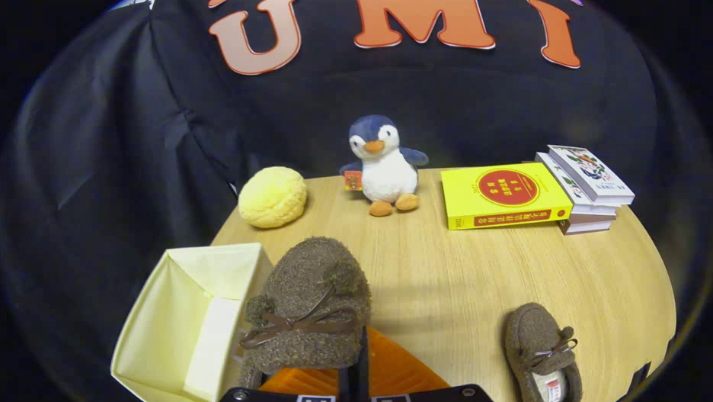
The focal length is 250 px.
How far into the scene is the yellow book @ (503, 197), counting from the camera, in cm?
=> approx. 44 cm
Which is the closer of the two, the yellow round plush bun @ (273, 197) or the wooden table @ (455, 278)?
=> the wooden table
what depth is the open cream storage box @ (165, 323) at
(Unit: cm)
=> approx. 25 cm
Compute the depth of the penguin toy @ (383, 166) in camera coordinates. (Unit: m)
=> approx. 0.51 m
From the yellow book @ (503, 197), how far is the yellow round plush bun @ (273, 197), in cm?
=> approx. 48 cm
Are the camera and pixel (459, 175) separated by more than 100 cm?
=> no
